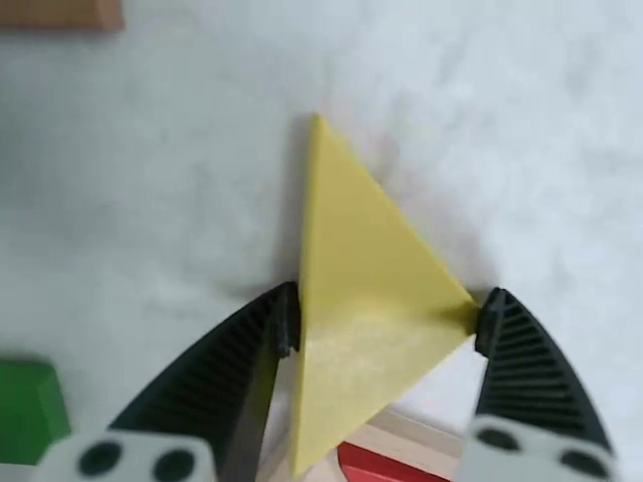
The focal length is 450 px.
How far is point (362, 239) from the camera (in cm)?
10.8
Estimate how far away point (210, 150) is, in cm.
10.3
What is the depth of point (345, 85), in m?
0.095
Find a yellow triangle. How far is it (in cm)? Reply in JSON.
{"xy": [385, 311], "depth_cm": 11.5}
